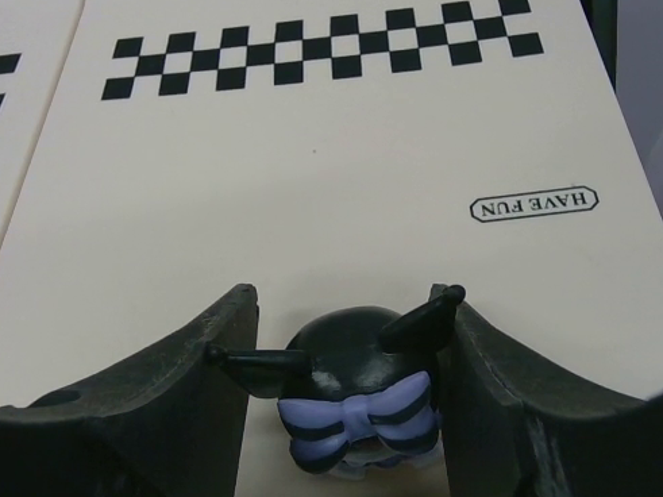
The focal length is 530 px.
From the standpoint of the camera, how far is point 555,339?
15.1cm

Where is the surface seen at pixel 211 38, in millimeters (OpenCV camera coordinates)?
(-53, -93, 235)

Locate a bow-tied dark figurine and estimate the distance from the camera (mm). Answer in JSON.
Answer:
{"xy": [354, 401], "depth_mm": 114}

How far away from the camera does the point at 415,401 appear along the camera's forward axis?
111 millimetres

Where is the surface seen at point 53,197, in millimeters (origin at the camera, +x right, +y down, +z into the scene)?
(-105, -19, 205)

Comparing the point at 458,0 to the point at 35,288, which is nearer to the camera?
the point at 35,288

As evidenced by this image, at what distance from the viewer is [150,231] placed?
7.55 inches

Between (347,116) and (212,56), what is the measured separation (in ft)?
0.233

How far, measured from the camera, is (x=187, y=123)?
0.214 m

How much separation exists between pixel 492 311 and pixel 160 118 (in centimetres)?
15.0

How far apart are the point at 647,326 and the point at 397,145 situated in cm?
10.1

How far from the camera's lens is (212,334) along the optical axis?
0.106 m

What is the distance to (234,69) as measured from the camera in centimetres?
22.4

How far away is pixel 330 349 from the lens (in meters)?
0.122

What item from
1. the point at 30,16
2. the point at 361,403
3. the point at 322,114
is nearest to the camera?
the point at 361,403

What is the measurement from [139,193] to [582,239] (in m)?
0.156

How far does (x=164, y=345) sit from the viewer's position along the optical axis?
0.333ft

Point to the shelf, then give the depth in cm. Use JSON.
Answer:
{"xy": [319, 169], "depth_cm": 19.4}

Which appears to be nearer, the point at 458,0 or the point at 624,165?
the point at 624,165
